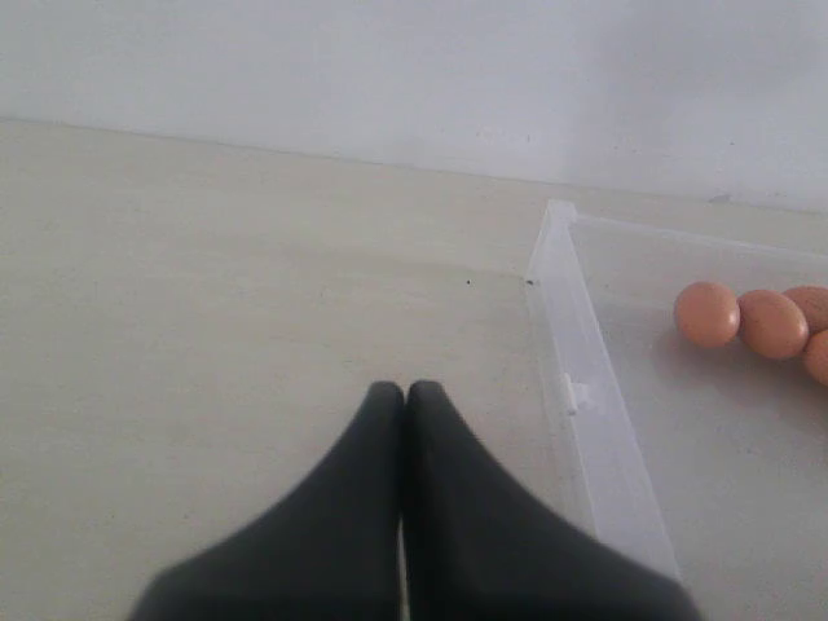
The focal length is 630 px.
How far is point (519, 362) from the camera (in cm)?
40.6
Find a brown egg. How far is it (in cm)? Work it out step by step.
Location: (774, 326)
Endpoints: (772, 292), (775, 359)
Size in the image = sqrt((775 - 772)**2 + (359 - 292)**2) = 67 px
True size ~ 4.4 cm
Depth = focal length * true size / size in the image = 630 * 4.4 / 67 = 41.4 cm
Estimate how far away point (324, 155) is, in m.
0.676
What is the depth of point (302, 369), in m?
0.383
